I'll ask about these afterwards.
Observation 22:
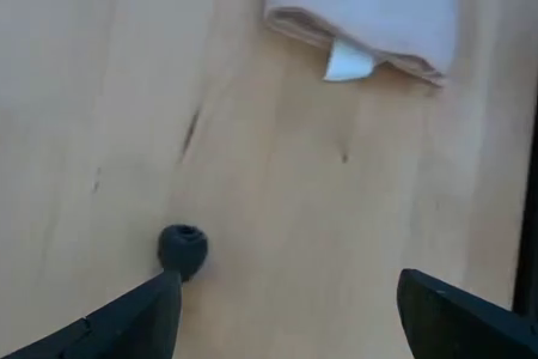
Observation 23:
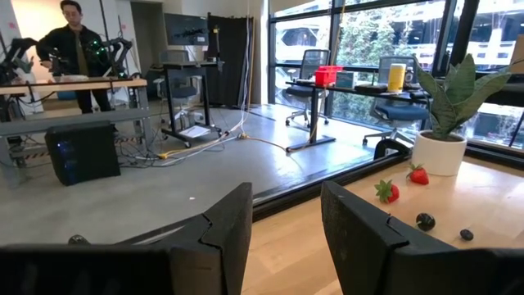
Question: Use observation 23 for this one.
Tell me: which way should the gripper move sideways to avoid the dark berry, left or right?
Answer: Left.

